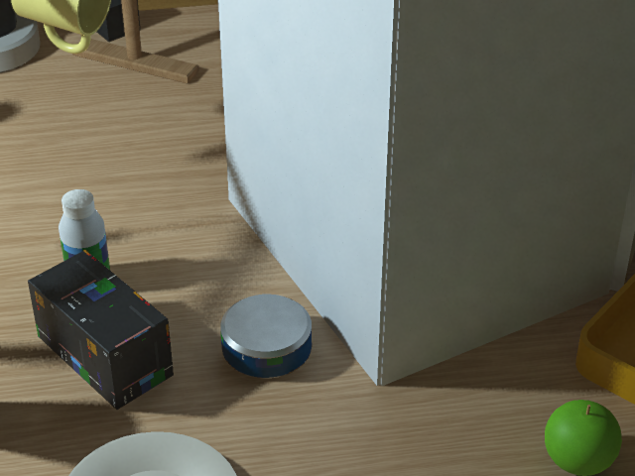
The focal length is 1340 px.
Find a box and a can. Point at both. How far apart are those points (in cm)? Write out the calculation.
Box: pixel (101, 328), depth ~ 118.4 cm
Can: pixel (266, 336), depth ~ 123.2 cm
Gap across the image ~ 14.4 cm
Depth gap = 123.2 - 118.4 = 4.8 cm
Straight-line distance = sqrt(gap across the image**2 + depth gap**2) = sqrt(14.4**2 + 4.8**2) = 15.2 cm
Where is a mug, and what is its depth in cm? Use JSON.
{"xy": [65, 18], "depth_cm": 134.6}
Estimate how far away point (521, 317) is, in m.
1.28
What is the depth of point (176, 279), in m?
1.34
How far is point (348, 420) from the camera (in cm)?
120.0
